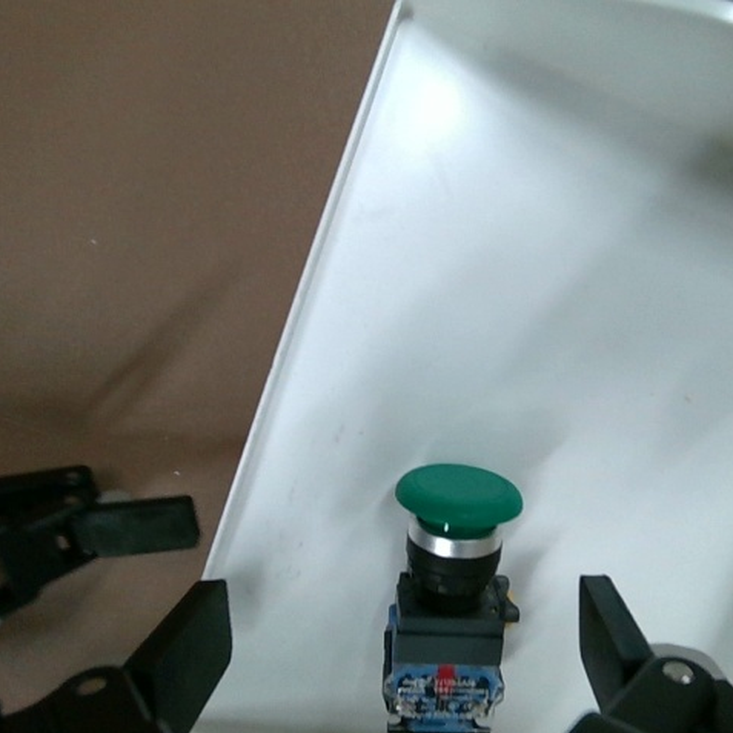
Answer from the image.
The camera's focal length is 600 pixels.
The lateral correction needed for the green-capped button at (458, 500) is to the right.
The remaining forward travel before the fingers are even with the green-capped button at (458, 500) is 16 mm.
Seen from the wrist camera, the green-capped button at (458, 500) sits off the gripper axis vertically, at 19 mm up.
